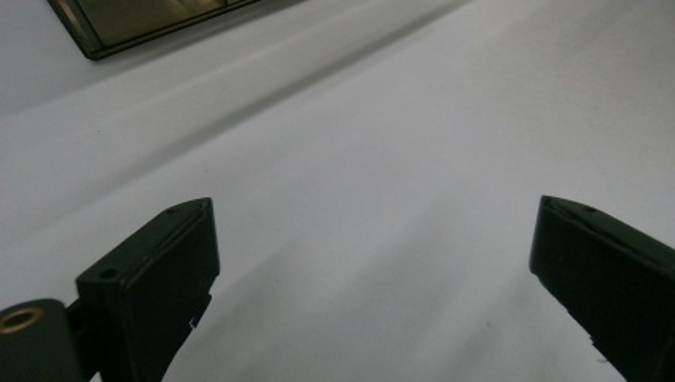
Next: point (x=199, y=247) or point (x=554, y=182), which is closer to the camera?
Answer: Point (x=199, y=247)
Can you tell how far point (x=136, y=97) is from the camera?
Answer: Roughly 16.7 cm
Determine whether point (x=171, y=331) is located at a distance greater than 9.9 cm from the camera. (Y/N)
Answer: N
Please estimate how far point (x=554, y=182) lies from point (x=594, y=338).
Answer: Roughly 9.4 cm
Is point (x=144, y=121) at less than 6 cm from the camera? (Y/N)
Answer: N
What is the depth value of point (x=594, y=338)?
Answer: Roughly 7.2 cm
